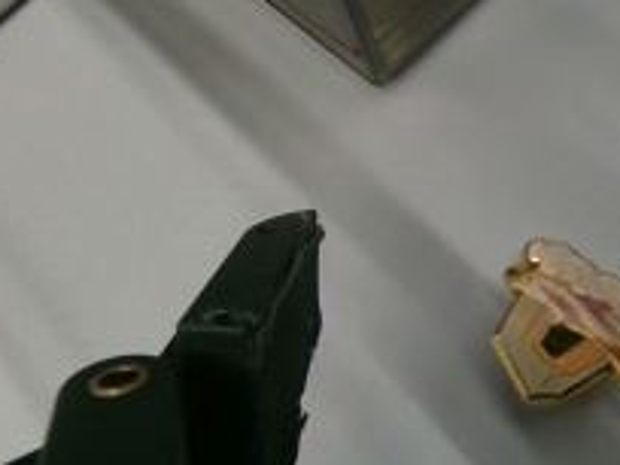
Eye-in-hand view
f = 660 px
The camera sees the spot at pixel (x=399, y=329) at a depth of 127 mm.
The image puts the spot at pixel (x=417, y=123) at a depth of 142 mm.
In camera coordinates, the spot at pixel (x=250, y=436) has a depth of 70 mm.
The spot at pixel (x=153, y=68) has a depth from the camera of 171 mm.
As far as I can tell, the spot at pixel (x=281, y=387) is 78 mm from the camera.
Straight-line distance, the spot at pixel (x=417, y=123) to the spot at pixel (x=360, y=150): 14 mm.
The distance between the lens and the spot at pixel (x=360, y=150) is 144 mm.
Measured from the camera, the spot at pixel (x=451, y=244) is 130 mm away.
